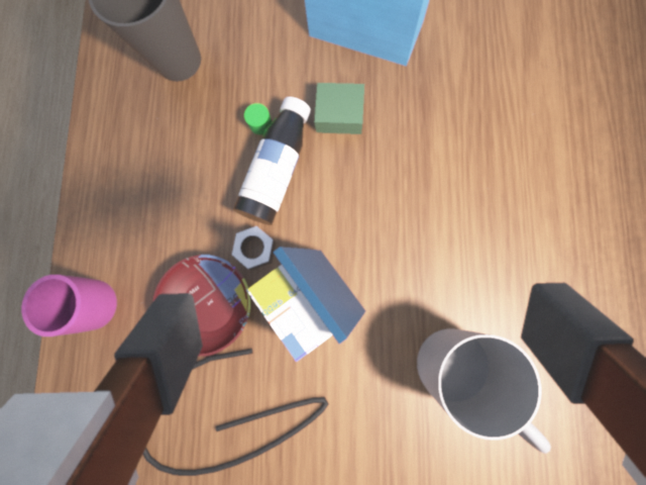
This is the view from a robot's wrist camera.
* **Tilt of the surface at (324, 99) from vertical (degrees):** 90
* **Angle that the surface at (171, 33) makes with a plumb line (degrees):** 7
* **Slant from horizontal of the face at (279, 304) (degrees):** 0
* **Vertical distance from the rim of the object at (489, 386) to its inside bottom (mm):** 94
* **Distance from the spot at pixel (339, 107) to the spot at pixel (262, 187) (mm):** 120
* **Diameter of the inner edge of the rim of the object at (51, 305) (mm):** 49
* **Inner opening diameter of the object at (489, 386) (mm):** 72
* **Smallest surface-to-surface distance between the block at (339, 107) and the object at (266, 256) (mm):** 125
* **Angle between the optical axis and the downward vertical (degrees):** 10
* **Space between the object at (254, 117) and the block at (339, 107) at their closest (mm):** 51
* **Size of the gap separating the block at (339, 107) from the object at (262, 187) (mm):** 6
